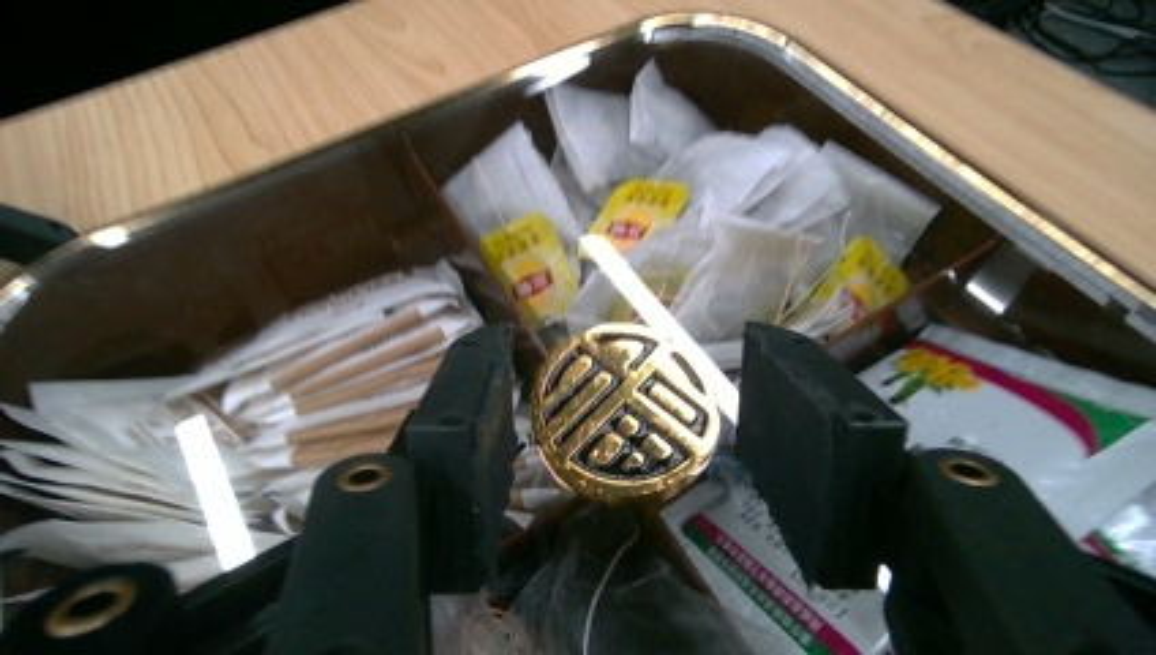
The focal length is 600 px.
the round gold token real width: 28 mm.
